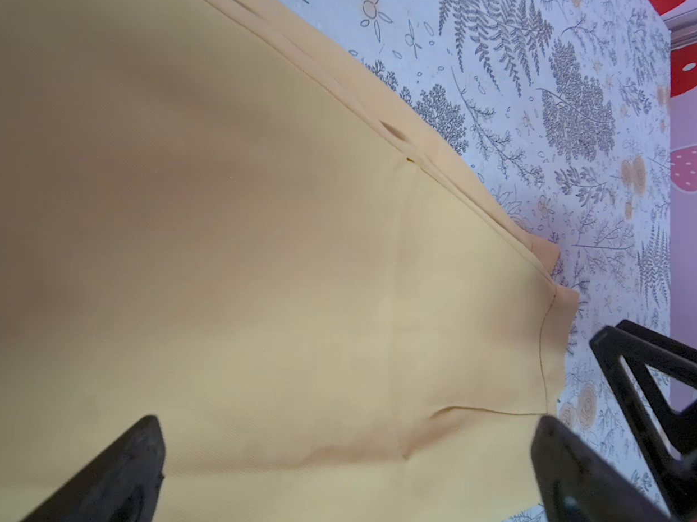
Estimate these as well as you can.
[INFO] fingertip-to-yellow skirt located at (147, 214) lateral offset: left by 76 mm
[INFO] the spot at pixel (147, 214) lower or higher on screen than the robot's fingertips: higher
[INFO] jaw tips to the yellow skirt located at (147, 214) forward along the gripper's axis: 62 mm
